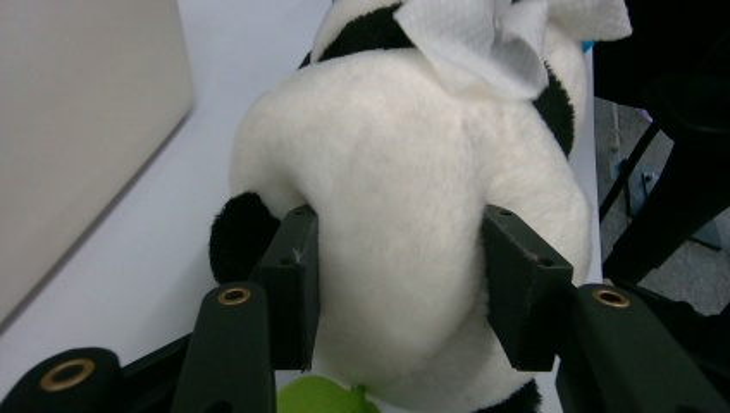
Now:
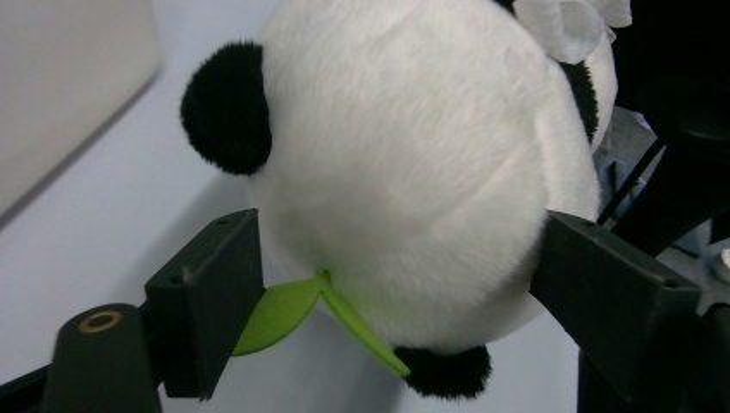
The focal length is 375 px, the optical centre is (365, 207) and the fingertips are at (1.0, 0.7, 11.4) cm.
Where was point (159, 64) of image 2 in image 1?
[192, 103]
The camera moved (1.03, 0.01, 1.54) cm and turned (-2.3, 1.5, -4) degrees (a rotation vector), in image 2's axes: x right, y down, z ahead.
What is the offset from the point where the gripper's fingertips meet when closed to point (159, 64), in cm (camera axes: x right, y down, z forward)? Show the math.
Same point in image 1: (192, 103)
Lens distortion: small
Without the rotation = (192, 103) rotated by (2.3, -1.5, 4) degrees = (186, 73)
Disparity in x = 186 − 159 = 27 px
Pixels from centre = 186 − 365 = -179 px
Depth = (focal length × move right − pixels from centre × move ahead) ÷ disparity = (375 × 1.03 − (-179) × 1.54) ÷ 27 = (386.25 − (-275.66)) ÷ 27 = 661.91 ÷ 27 = 24.5 cm
Right of the camera ≈ -13.6 cm
Down from the camera ≈ -9.4 cm
From the fingertips = (right, down, depth) − fingertips = (-13.6, -9.4, 24.5) − (1.0, 0.7, 11.4) = (-14.6, -10.1, 13.1) cm
Would the fingertips close on that exact spot? no
